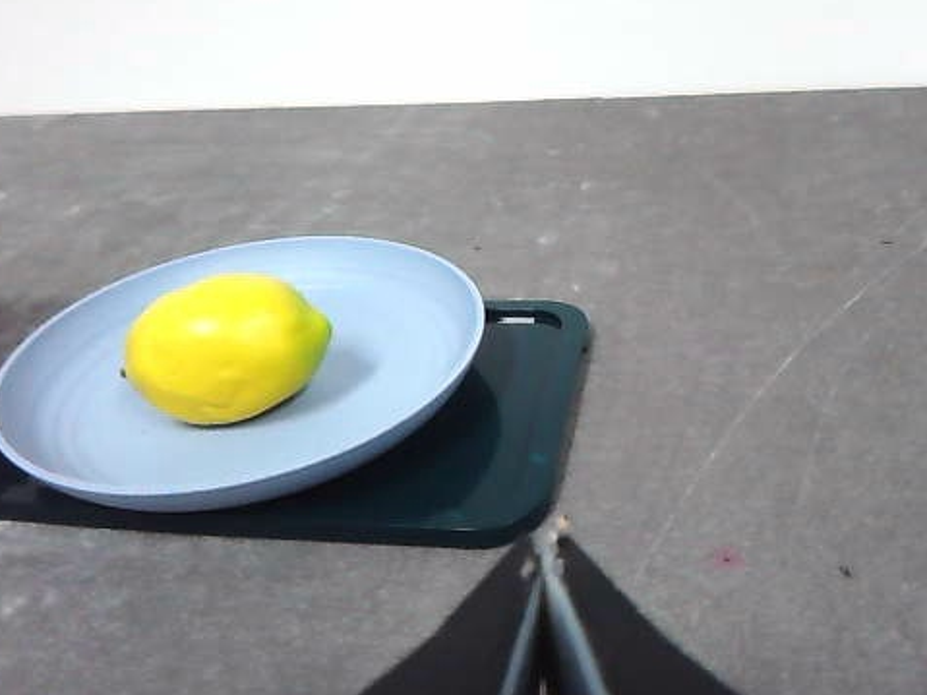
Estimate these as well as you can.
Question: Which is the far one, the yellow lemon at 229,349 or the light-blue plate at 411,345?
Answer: light-blue plate

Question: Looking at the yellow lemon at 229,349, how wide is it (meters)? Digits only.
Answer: 0.075

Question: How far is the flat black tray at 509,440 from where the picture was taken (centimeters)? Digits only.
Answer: 34.0

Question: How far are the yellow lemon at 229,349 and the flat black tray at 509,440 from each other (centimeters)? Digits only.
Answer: 11.1

